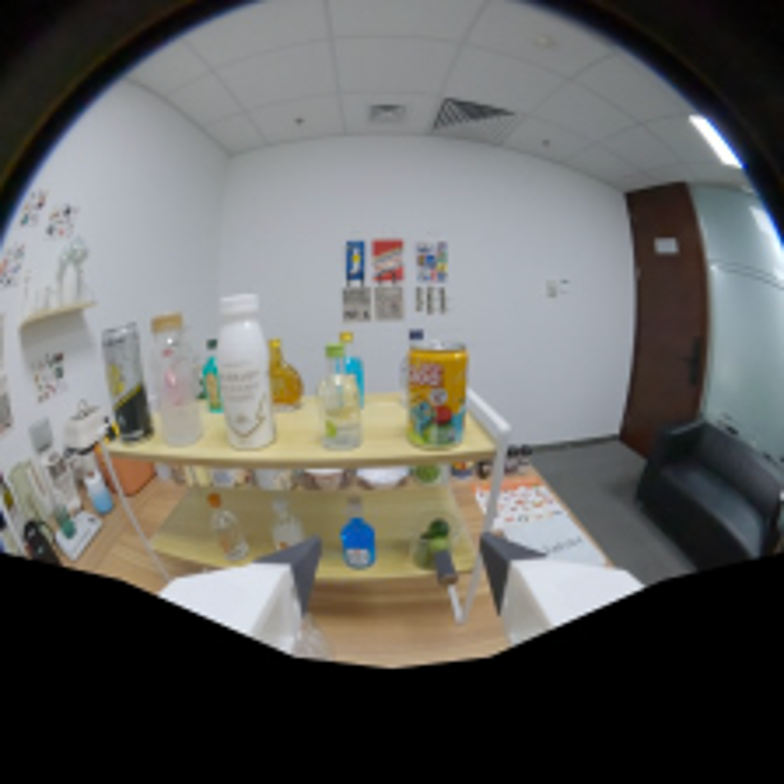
Imagine walking toward the camera from a point far beyond both objects along its line of sight. Which would you reach first, the white bottle at (243,372) or the amber bottle at (281,376)? -> The amber bottle.
Calling sorted(objects, key=lambda o: o.y) on pixel coordinates with y pointing down, which is last, the white bottle at (243,372) or the blue bottle at (358,537)? -> The blue bottle.
Suppose someone pokes the white bottle at (243,372) so it slides right in the picture; does it go away from the centre or toward the centre of the frame? -> Toward the centre.
If a loop walks image rows from top to bottom, which of the amber bottle at (281,376) or the blue bottle at (358,537) does it hit first? -> The amber bottle.
Suppose someone insists the white bottle at (243,372) is not farther from the camera than the amber bottle at (281,376). Are they wrong or right? -> Right.
